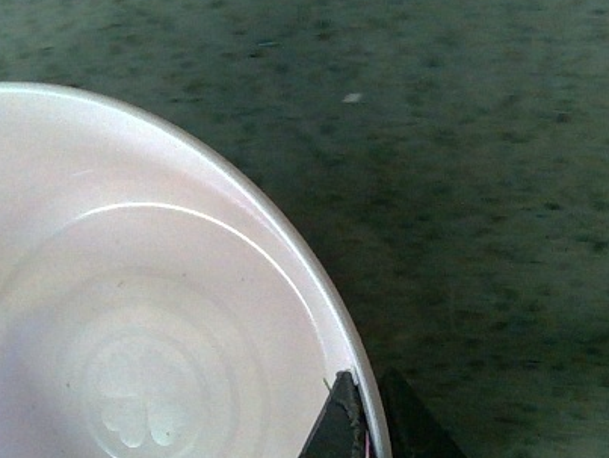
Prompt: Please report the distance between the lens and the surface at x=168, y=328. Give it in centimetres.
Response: 12.8 centimetres

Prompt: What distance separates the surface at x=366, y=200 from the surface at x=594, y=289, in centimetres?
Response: 4.9 centimetres

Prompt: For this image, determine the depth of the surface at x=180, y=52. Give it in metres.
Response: 0.149 metres

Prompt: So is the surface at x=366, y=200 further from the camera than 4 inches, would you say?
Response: yes

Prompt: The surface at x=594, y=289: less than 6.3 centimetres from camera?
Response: no

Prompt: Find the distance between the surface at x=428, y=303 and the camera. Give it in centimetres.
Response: 12.3 centimetres

